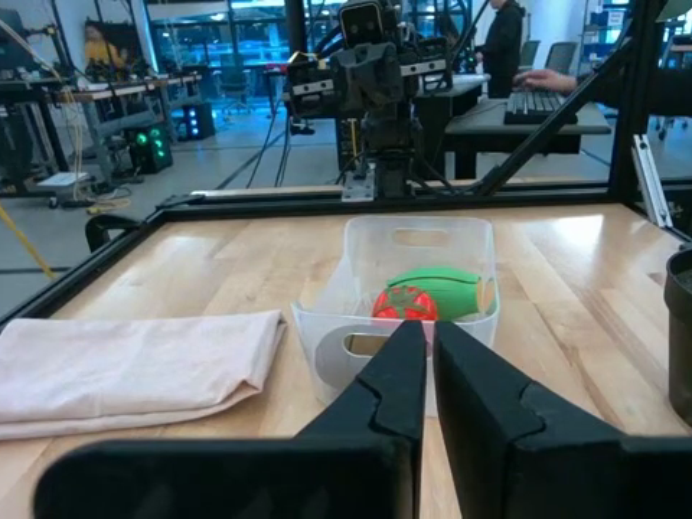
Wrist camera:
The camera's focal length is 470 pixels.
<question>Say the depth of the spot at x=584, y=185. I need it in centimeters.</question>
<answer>72.8</answer>
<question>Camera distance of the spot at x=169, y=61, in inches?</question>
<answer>182.5</answer>
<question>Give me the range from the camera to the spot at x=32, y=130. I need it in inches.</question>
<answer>147.5</answer>
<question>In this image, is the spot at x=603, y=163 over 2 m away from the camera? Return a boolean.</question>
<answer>False</answer>
